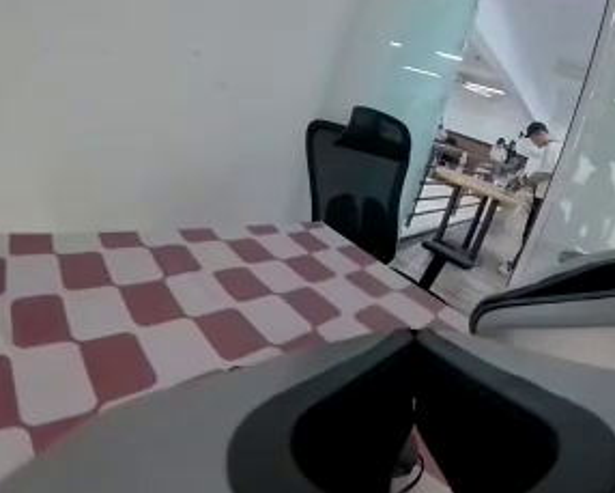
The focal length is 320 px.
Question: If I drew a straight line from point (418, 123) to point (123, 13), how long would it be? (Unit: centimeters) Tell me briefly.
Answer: About 167.1 centimetres, straight-line.

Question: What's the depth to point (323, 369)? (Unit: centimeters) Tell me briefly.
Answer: It's roughly 8.6 centimetres from the lens.

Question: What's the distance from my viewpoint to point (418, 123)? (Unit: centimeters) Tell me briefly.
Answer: Point (418, 123) sits about 186.5 centimetres away.

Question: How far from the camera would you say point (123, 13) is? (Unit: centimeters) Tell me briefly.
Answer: Roughly 76.2 centimetres from the viewpoint.

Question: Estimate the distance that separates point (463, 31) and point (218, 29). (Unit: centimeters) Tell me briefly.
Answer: The distance is about 167.0 centimetres.

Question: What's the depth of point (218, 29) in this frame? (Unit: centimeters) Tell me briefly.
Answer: Point (218, 29) sits about 94.1 centimetres away.

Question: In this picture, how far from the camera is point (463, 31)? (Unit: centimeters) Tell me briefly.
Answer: Roughly 166.2 centimetres from the viewpoint.

